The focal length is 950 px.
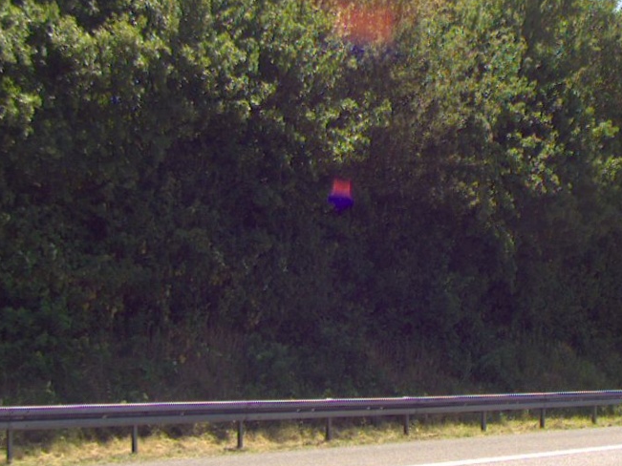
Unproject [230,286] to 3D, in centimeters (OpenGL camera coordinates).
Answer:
(-168, -110, -2001)

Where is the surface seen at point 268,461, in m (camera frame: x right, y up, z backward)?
(-0.58, -2.99, -12.68)

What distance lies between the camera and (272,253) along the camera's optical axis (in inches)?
831

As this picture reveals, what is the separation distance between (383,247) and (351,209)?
4.17 feet

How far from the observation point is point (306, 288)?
2117cm

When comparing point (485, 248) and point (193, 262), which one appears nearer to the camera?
point (193, 262)

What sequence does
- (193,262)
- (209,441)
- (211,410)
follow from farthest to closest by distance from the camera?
(193,262) → (209,441) → (211,410)

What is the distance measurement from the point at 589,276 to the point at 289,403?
53.5 ft

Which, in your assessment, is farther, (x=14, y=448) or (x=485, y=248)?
(x=485, y=248)

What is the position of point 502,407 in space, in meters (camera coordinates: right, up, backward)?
(4.61, -4.03, -22.52)

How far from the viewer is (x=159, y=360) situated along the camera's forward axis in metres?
17.7

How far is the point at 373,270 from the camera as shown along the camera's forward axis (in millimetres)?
23622

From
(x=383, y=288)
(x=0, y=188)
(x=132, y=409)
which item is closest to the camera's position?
(x=132, y=409)

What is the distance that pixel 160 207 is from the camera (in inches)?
771

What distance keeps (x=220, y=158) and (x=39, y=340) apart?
19.5ft

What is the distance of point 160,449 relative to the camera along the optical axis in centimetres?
1483

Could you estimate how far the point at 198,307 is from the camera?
19.7m

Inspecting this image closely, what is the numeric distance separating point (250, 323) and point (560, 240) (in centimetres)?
1212

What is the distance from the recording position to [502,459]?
13.0m

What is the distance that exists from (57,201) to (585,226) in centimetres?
1572

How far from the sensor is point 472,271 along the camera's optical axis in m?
24.5

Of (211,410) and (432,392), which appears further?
(432,392)

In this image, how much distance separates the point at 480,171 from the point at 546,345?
6529 mm
